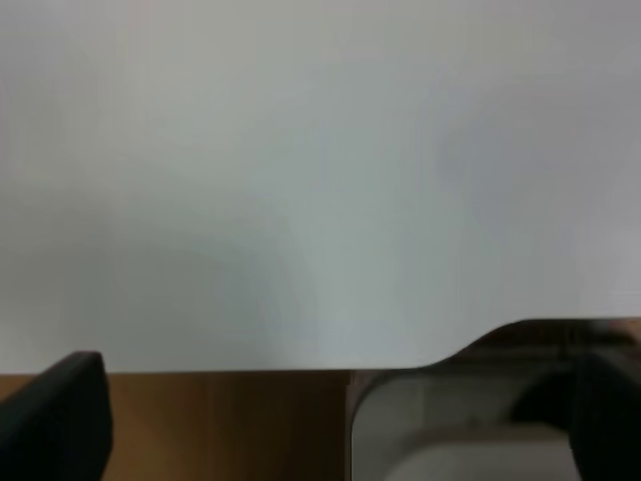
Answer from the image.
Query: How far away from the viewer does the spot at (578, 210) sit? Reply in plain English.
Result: In this image, the depth of the spot at (578, 210) is roughly 28.9 centimeters.
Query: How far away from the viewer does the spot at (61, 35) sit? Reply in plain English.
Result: In this image, the depth of the spot at (61, 35) is roughly 27.1 centimeters.
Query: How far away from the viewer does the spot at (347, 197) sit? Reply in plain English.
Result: In this image, the depth of the spot at (347, 197) is roughly 28.0 centimeters.
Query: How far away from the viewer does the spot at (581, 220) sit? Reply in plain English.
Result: In this image, the depth of the spot at (581, 220) is roughly 29.0 centimeters.
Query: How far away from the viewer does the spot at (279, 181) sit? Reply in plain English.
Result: In this image, the depth of the spot at (279, 181) is roughly 27.7 centimeters.
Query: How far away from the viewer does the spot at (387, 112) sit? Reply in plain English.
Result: In this image, the depth of the spot at (387, 112) is roughly 27.9 centimeters.
